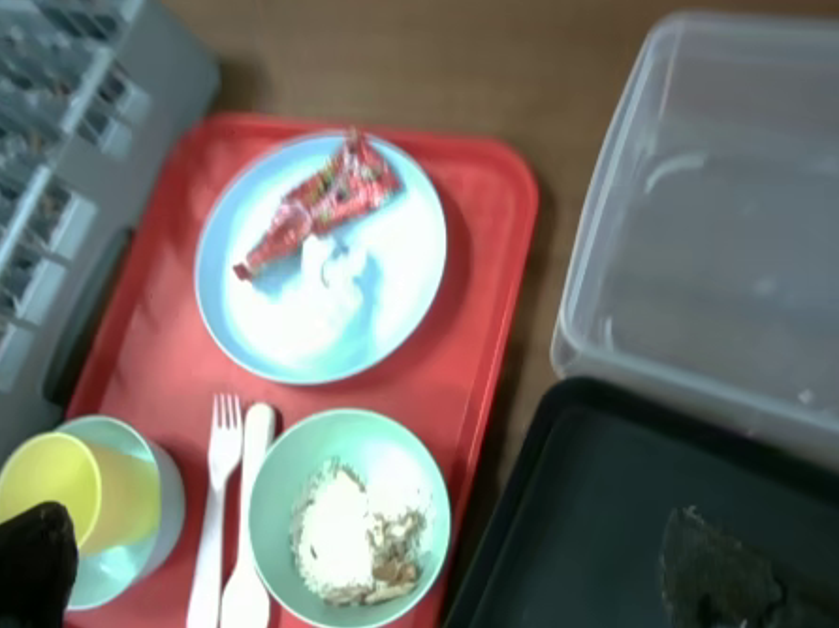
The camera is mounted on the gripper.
Compute the lateral displacement of the white spoon at (x=245, y=595) from the center of the fingertips.
left 7.7 cm
How far must the arm move sideways so the gripper is aligned with the yellow cup at (x=64, y=471)?
left 18.9 cm
What's the lateral misalignment of the white fork at (x=228, y=412) relative to the jaws?
left 9.8 cm
Looking at the gripper, is the black tray at (x=621, y=463) off to its left or its right?
right
For the plate at (x=300, y=352), what's the left/right correction for the gripper?
left 4.8 cm
